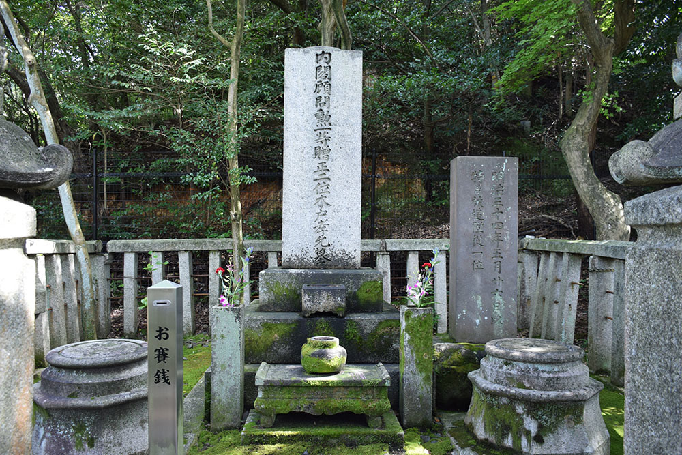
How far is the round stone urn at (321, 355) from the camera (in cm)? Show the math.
Edges: (300, 354), (347, 354)
Real span ≈ 34.8 cm
Span in the image = 347 - 300 = 47 px
Focal length ≈ 460 px
Depth = focal length · real span / span in the image = 460 · 34.8 / 47 = 340.6 cm
